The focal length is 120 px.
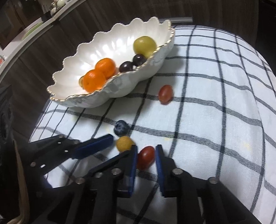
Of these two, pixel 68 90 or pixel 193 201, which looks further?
pixel 68 90

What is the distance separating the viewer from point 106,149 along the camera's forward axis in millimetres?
156

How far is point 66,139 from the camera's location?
0.132m

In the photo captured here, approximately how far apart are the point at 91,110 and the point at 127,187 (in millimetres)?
173

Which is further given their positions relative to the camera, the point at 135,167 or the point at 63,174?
the point at 63,174

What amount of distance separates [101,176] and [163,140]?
8.5 cm

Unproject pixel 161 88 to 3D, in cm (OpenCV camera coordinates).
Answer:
(3.3, -3.4, 16.7)

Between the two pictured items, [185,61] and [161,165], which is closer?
[161,165]

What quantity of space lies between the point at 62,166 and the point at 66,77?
205 mm

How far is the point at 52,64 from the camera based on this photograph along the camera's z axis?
0.716 meters

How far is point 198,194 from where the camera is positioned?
0.059m

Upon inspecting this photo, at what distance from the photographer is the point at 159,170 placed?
85 millimetres

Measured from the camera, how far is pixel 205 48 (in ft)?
0.656

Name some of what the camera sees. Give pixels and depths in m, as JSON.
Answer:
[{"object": "oblong red grape tomato", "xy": [146, 157], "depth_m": 0.120}]

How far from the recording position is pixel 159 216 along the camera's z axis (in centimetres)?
8.8

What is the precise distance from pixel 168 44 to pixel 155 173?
0.170 metres

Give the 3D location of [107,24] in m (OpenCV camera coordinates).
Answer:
(-0.218, -0.593, 0.643)

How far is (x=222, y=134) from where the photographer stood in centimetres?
11.0
